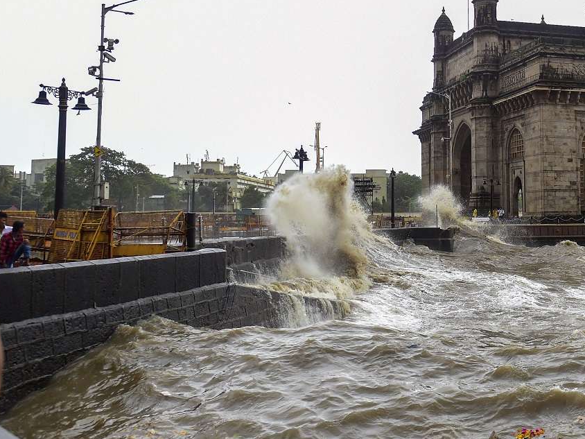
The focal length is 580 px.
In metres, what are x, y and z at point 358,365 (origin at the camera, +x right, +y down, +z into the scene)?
(0.80, 1.78, 7.07)

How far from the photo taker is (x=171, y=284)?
8.45m

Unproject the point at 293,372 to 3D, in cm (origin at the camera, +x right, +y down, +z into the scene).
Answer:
(1, 178, 676)

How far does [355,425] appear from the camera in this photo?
5.27 meters

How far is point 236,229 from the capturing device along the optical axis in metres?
24.7

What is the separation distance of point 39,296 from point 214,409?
2.29m

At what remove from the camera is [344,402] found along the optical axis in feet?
18.9

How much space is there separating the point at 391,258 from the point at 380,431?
21.2 meters

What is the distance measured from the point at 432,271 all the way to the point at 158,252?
13.7m

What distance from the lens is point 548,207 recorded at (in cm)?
4480

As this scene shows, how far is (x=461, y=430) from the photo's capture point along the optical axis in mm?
5204

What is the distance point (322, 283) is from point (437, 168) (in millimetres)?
47055

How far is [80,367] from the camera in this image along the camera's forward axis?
631 cm

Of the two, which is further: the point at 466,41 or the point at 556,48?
the point at 466,41

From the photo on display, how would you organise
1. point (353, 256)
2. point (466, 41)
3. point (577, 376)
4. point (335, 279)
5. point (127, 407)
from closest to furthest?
1. point (127, 407)
2. point (577, 376)
3. point (335, 279)
4. point (353, 256)
5. point (466, 41)

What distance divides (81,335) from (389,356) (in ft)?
12.4

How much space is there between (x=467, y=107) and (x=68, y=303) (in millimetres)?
51172

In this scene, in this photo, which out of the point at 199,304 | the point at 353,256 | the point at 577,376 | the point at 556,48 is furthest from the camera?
the point at 556,48

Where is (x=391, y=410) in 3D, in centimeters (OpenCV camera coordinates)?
(95, 183, 560)

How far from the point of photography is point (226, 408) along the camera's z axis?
5.60 metres

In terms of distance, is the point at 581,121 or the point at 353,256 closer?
the point at 353,256

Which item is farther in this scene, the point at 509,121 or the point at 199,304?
the point at 509,121

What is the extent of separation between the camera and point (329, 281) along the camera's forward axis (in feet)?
51.3
